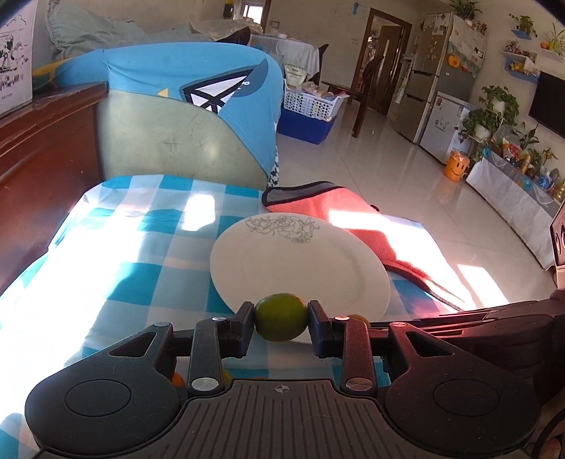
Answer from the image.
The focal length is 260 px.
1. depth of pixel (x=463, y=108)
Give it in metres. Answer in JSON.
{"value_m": 1.86}
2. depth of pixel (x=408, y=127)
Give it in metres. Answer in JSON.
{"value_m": 2.77}
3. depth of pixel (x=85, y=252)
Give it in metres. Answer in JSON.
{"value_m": 0.26}
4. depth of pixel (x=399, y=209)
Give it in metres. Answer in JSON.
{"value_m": 1.26}
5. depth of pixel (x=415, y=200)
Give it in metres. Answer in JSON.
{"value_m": 1.40}
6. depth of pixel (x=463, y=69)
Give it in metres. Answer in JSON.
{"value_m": 1.97}
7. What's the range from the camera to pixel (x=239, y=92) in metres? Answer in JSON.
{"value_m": 0.34}
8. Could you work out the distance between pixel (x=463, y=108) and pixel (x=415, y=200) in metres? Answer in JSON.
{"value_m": 1.50}
